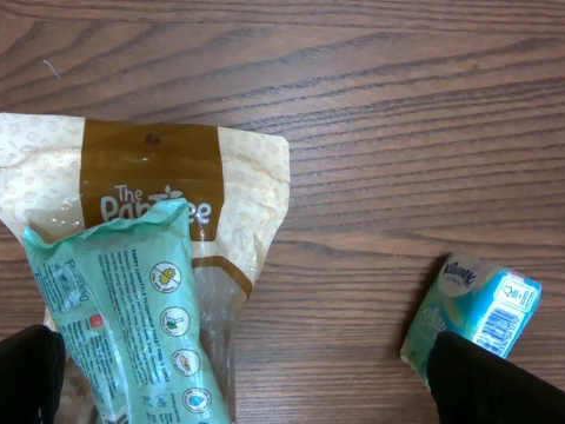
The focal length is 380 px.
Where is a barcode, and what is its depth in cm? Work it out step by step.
Position in the image: (496, 336)
Edge pixels: (485, 323), (512, 338)
Size in pixels = √((512 − 485)² + (338 − 323)²) = 31 px
Physical size ≈ 1.5 cm
Depth = focal length × physical size ÷ size in pixels = 380 × 1.5 ÷ 31 = 18.4 cm
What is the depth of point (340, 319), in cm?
24.0
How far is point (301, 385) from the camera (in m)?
0.242
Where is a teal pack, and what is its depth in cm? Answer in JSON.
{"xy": [480, 304], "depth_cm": 19.4}
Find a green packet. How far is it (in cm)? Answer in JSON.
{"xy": [114, 276], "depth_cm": 15.8}
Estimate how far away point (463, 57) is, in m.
0.231
